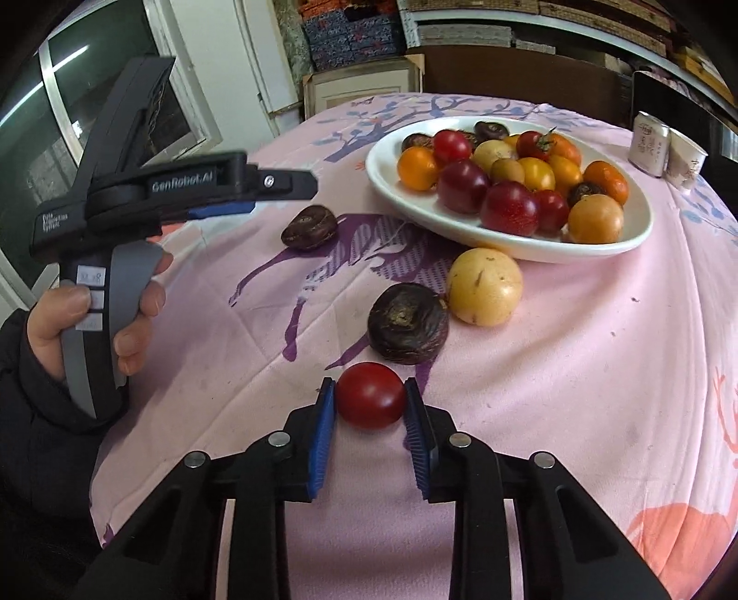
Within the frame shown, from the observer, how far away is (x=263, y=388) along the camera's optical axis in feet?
0.477

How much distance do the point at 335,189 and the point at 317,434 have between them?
24.4 cm

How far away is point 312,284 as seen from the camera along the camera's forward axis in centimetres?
18.9

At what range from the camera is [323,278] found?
19.0 cm

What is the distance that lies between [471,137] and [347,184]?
0.138m

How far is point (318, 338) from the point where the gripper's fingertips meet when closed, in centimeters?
5.0

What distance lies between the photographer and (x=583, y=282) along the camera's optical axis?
0.144 m

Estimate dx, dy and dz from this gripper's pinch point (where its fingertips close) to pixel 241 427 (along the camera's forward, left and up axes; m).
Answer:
(0.003, 0.070, -0.024)

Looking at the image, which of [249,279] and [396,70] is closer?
[249,279]

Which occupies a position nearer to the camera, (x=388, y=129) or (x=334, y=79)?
(x=388, y=129)

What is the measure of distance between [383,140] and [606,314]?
0.785 ft

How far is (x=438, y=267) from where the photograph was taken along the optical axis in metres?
0.176

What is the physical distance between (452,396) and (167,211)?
0.503 feet

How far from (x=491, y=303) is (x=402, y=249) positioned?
0.085m

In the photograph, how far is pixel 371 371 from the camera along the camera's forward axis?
0.114 metres

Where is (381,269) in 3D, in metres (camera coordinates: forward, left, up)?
(0.182, -0.007, 0.029)

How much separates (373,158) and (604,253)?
190 millimetres

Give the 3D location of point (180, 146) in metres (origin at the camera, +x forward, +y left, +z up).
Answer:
(0.909, 0.873, 0.768)

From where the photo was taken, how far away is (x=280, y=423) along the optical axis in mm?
131

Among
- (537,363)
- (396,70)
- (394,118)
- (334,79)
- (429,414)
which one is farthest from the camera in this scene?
(334,79)

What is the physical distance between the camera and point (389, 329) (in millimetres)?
131

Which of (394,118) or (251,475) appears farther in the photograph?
(394,118)

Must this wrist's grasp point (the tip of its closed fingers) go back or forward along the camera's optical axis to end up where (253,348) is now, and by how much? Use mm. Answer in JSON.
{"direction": "forward", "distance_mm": 35}

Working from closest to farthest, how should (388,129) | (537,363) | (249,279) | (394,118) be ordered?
(537,363), (249,279), (388,129), (394,118)

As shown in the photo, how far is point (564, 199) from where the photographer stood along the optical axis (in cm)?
14.7

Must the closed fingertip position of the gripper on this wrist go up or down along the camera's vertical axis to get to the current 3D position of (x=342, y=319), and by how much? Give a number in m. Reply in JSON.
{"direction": "up", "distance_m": 0.034}

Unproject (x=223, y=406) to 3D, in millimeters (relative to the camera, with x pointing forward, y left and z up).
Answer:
(142, 85, -53)
